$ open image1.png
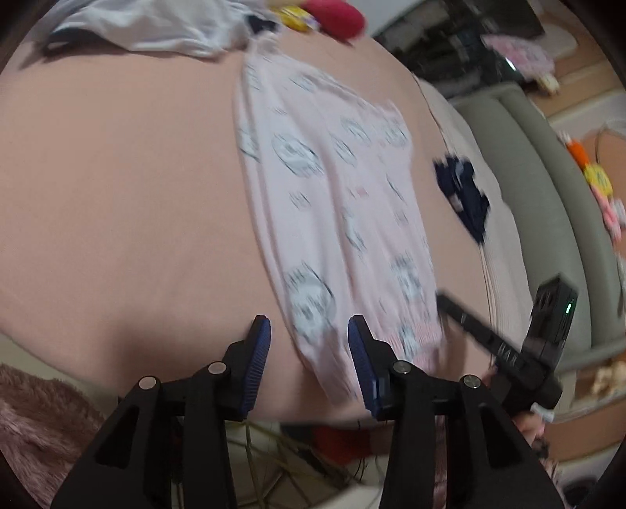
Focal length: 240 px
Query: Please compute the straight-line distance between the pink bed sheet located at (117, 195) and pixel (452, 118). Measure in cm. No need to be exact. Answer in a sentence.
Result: The distance of the pink bed sheet located at (117, 195) from pixel (452, 118) is about 102 cm.
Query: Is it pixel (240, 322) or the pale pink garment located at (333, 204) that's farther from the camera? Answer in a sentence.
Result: Of pixel (240, 322) and the pale pink garment located at (333, 204), the one with the larger depth is the pale pink garment located at (333, 204).
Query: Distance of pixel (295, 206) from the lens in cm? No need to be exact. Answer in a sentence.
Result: The distance from the camera to pixel (295, 206) is 15 cm.
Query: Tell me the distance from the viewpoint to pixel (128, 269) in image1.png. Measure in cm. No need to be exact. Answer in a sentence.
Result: The distance from the camera to pixel (128, 269) in image1.png comes out to 9 cm.
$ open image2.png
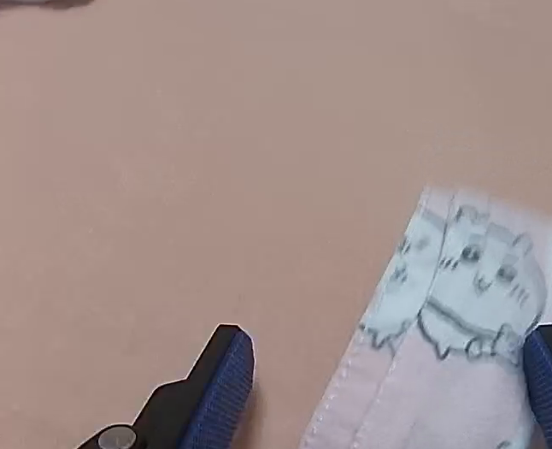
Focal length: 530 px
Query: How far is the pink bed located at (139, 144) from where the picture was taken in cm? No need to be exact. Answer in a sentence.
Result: Looking through the camera, the pink bed located at (139, 144) is about 19 cm away.
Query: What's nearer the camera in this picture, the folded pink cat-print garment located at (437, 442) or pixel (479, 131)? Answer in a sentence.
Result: Weighing the folded pink cat-print garment located at (437, 442) against pixel (479, 131) for camera distance, the nearer is the folded pink cat-print garment located at (437, 442).
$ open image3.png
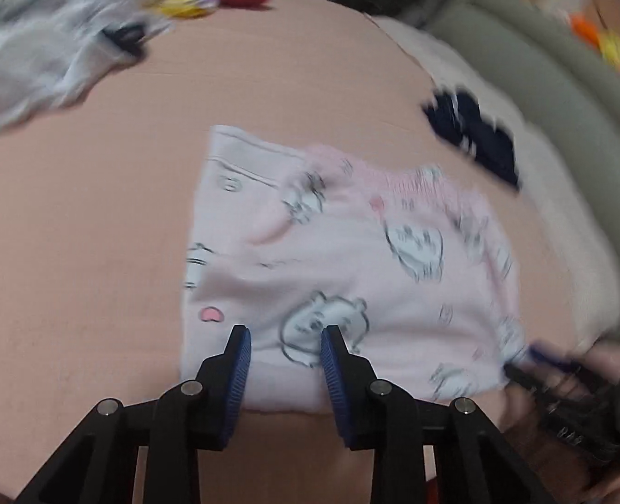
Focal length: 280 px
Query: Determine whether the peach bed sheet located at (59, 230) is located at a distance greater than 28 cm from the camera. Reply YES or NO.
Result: NO
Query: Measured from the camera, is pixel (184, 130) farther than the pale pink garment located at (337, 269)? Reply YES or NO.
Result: YES
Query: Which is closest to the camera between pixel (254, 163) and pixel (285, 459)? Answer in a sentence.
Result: In the depth comparison of pixel (254, 163) and pixel (285, 459), the closer one is pixel (285, 459).
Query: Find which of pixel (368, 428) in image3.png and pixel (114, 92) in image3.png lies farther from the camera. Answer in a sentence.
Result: As for pixel (368, 428) in image3.png and pixel (114, 92) in image3.png, the farther away is pixel (114, 92) in image3.png.
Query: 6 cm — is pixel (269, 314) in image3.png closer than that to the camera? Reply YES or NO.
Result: NO
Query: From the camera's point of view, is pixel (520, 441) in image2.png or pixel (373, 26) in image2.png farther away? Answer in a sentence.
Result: As for pixel (373, 26) in image2.png and pixel (520, 441) in image2.png, the farther away is pixel (373, 26) in image2.png.
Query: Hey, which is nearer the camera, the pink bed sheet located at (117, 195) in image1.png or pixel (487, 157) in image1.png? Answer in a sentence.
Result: Between pixel (487, 157) in image1.png and the pink bed sheet located at (117, 195) in image1.png, the nearer to the camera turns out to be the pink bed sheet located at (117, 195) in image1.png.
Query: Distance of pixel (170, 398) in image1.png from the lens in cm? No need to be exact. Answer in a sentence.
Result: The depth at pixel (170, 398) in image1.png is 6 cm.
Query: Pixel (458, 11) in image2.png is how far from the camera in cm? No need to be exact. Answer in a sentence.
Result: The distance between the lens and pixel (458, 11) in image2.png is 27 cm.
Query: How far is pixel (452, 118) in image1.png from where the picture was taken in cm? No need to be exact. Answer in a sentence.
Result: From the look of it, pixel (452, 118) in image1.png is 69 cm from the camera.
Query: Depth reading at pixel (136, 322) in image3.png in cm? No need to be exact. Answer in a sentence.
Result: From where the picture was taken, pixel (136, 322) in image3.png is about 11 cm away.
